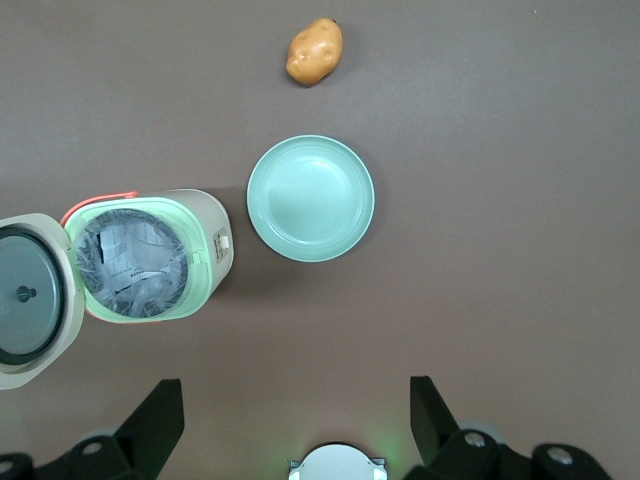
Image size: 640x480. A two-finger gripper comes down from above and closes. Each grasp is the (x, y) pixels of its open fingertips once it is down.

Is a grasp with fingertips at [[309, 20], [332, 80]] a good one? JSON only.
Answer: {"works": true}

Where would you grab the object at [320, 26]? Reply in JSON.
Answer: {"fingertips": [[297, 28], [332, 80]]}

